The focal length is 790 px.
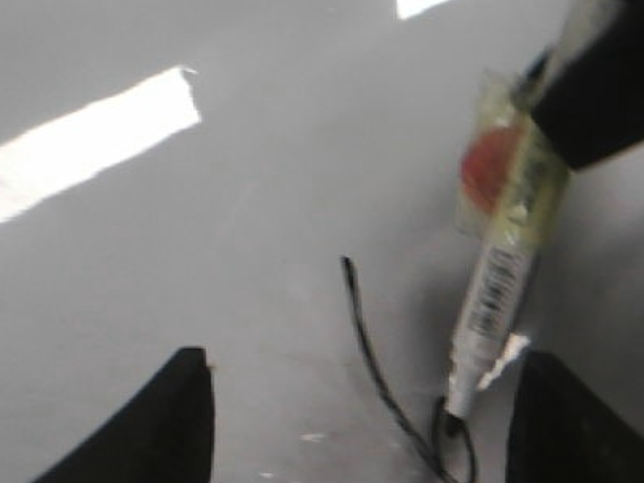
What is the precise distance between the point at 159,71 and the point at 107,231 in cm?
6.1

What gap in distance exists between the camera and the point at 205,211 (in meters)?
0.250

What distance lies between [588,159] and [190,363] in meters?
0.134

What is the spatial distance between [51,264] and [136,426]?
5.80 inches

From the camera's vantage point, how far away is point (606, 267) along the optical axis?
1.010 ft

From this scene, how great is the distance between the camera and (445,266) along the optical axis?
0.903 feet

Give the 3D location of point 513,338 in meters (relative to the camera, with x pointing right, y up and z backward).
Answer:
(0.068, -0.034, -0.280)

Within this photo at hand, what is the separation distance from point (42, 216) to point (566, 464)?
7.03 inches

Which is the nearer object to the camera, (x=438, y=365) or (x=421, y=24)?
(x=438, y=365)

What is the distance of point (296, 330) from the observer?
9.66 inches

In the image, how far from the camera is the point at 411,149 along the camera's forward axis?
0.290m

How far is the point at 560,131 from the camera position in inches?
7.89

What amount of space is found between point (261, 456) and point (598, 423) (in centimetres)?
14.8

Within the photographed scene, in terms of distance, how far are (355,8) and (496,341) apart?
5.83 inches

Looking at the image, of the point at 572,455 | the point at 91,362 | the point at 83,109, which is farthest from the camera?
the point at 83,109

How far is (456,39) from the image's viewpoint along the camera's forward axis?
1.055 feet

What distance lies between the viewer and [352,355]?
0.249 metres

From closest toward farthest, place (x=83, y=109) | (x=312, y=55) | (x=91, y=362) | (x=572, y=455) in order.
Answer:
(x=572, y=455), (x=91, y=362), (x=83, y=109), (x=312, y=55)

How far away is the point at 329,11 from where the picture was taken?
0.301 metres

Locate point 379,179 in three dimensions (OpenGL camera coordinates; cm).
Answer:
(2.1, 2.2, -28.0)

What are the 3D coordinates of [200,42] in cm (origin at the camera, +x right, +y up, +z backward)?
(-4.2, 6.9, -27.3)

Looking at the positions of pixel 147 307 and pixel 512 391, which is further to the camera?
pixel 512 391

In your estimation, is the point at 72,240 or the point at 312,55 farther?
the point at 312,55
